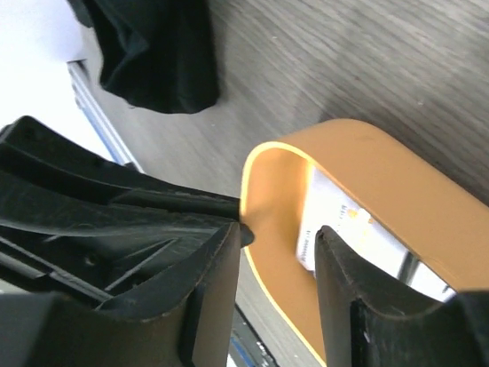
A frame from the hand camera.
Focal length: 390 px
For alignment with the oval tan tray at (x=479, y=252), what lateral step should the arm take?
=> right by 6.0 cm
